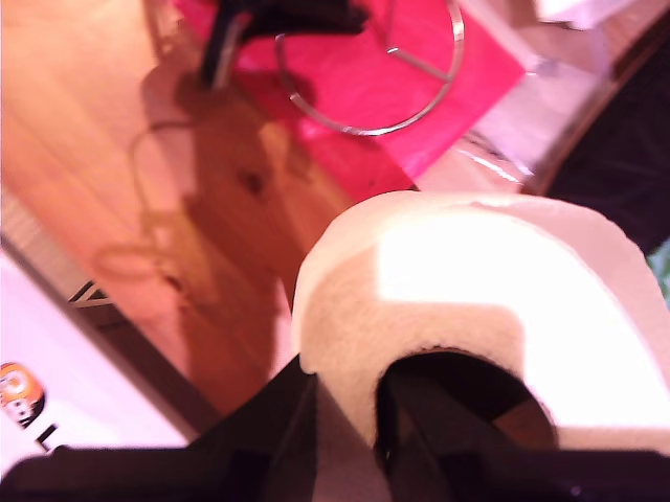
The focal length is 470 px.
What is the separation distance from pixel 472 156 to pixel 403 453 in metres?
0.298

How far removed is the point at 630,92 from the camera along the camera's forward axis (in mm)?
315

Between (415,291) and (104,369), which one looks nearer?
(415,291)

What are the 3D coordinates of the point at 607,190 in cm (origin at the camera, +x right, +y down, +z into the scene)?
(16.9, -4.0, 30.3)

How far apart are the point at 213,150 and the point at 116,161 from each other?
2.86 inches

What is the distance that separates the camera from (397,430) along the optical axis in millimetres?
97

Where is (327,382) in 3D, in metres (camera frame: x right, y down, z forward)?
(-0.003, 0.028, 0.102)

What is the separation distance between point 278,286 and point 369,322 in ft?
0.888

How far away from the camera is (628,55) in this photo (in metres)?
0.351

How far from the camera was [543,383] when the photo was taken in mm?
93

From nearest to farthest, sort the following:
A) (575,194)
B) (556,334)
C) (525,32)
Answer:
(556,334) < (575,194) < (525,32)

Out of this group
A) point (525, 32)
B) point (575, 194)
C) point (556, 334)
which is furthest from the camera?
point (525, 32)

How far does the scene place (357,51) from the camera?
0.353 m

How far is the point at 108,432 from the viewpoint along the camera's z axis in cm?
35.4

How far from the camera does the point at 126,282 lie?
1.189 ft

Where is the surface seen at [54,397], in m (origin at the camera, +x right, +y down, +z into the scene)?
(-0.212, 0.107, 0.351)

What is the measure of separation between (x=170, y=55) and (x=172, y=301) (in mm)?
185

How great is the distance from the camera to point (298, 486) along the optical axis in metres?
0.093

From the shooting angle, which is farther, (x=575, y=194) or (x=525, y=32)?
(x=525, y=32)

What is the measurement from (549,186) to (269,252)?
0.672 ft

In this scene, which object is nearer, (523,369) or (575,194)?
(523,369)

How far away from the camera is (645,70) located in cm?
31.7
